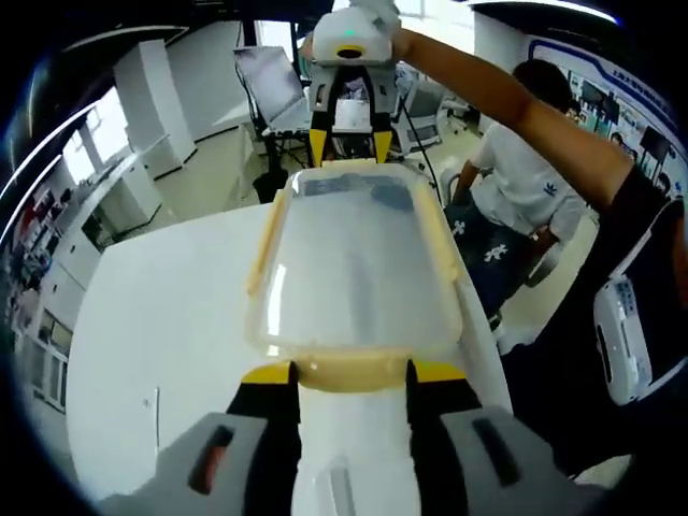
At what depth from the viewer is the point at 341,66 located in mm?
182

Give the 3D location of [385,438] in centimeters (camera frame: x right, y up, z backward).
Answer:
(4.5, -22.8, -21.6)

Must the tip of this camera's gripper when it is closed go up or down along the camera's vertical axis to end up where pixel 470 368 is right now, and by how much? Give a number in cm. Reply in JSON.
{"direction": "down", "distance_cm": 10.8}

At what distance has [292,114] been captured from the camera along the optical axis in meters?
0.54

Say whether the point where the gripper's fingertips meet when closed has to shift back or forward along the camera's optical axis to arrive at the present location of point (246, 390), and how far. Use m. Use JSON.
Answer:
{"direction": "back", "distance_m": 0.051}

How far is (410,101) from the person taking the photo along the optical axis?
1155 millimetres

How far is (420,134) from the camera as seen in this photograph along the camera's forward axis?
142.0 centimetres

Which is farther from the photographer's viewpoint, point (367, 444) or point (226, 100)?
point (226, 100)

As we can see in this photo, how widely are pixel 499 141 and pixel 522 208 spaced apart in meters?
0.26

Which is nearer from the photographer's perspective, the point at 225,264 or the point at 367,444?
the point at 367,444

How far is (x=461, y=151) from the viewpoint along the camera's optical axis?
7.584 feet

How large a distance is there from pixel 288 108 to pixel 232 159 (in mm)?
2575

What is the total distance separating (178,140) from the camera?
2.59m

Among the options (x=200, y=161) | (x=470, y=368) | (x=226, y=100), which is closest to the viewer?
(x=470, y=368)

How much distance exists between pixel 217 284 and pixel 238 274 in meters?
0.05

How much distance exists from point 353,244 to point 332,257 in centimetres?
2.1

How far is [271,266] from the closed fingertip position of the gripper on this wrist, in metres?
0.08

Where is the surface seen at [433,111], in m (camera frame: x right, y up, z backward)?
(0.619, 1.071, -1.328)

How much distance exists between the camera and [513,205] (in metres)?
0.68

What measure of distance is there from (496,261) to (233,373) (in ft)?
2.59

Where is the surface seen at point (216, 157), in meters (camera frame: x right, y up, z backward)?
(-1.971, 1.480, -2.709)

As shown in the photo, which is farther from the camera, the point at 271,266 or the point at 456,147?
the point at 456,147

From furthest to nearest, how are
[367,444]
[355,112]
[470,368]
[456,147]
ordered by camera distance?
1. [456,147]
2. [355,112]
3. [470,368]
4. [367,444]

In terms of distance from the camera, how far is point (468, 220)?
2.659 feet

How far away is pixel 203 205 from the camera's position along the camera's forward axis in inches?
74.89

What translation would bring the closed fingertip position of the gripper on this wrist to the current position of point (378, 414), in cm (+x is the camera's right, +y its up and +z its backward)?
(4.0, -15.1, -11.4)

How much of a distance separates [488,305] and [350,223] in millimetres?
641
